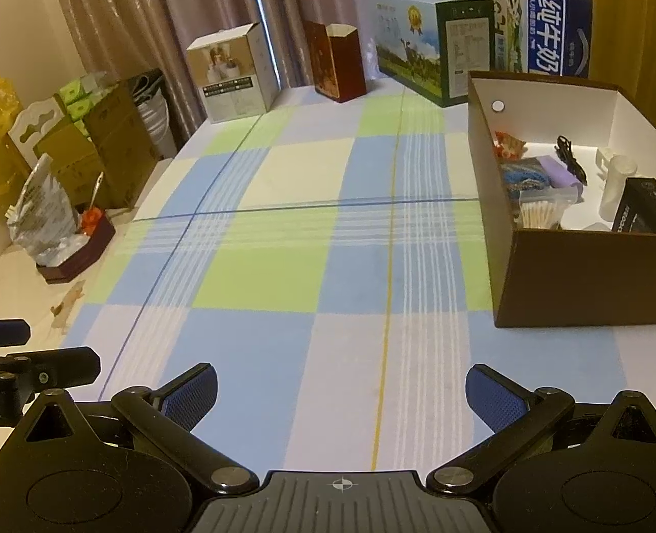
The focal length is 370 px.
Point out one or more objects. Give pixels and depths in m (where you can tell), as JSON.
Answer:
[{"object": "checked tablecloth", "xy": [323, 280], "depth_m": 0.392}, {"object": "black cable", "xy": [568, 155]}, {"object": "white bottle", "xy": [614, 183], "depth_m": 0.329}, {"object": "black box", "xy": [652, 214], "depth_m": 0.264}, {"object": "tray", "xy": [78, 259], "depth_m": 0.944}, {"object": "brown cardboard box", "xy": [596, 280], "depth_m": 0.241}]

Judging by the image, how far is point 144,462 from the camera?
0.183 feet

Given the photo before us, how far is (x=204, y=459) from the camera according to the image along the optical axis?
0.062 metres

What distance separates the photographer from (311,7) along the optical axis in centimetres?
126.8

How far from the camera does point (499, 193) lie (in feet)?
0.912

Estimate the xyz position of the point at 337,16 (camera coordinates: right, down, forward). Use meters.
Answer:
(0.029, -1.010, 1.298)

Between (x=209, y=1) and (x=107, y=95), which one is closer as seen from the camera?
(x=107, y=95)

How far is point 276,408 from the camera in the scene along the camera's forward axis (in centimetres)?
29.9

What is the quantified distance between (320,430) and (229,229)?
0.300 m

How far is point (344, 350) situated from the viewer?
1.077 feet

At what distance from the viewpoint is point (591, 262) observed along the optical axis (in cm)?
23.0

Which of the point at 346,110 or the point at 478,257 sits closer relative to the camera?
the point at 478,257

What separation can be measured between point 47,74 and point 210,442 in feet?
6.428

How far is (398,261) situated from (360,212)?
95 millimetres

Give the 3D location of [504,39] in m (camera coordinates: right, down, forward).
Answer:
(0.344, -0.453, 0.599)

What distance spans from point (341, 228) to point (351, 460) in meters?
0.265

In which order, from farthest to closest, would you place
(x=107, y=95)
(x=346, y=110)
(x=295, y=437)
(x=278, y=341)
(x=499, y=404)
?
(x=107, y=95)
(x=346, y=110)
(x=278, y=341)
(x=295, y=437)
(x=499, y=404)

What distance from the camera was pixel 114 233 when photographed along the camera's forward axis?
3.451 ft
